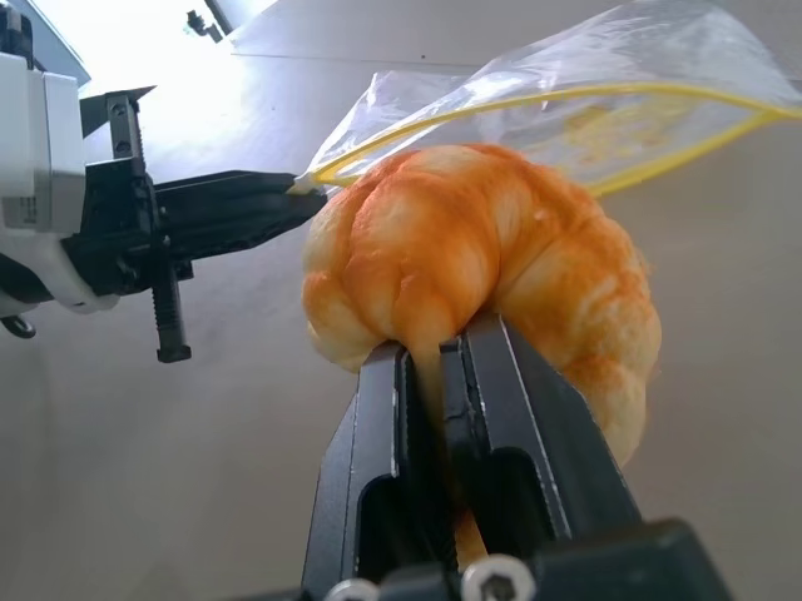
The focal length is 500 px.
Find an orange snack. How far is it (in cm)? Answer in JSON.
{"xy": [483, 269], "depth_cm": 9.0}
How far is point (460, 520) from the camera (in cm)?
7.3
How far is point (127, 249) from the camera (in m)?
0.182
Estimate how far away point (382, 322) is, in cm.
8.6
